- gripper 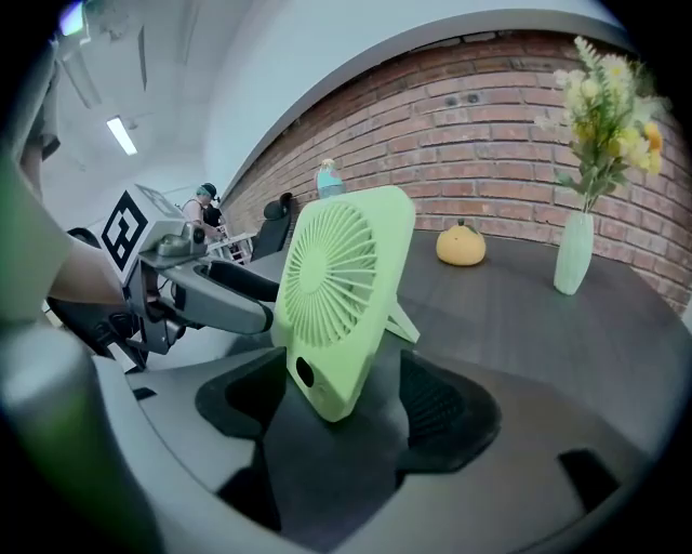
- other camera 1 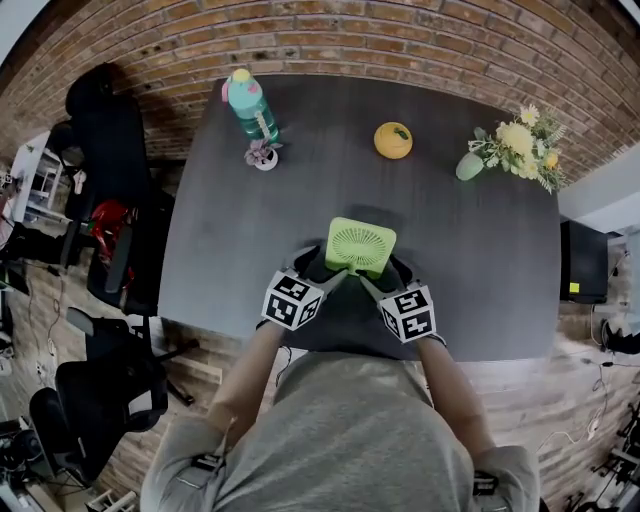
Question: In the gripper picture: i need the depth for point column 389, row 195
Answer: Around 88 millimeters

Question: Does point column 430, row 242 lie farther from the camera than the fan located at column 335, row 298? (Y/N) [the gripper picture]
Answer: Y

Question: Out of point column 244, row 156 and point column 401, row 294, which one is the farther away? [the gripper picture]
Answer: Point column 244, row 156

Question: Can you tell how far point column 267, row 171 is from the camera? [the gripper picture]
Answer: Around 1162 millimeters

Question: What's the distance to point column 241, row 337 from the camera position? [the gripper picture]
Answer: Around 200 millimeters

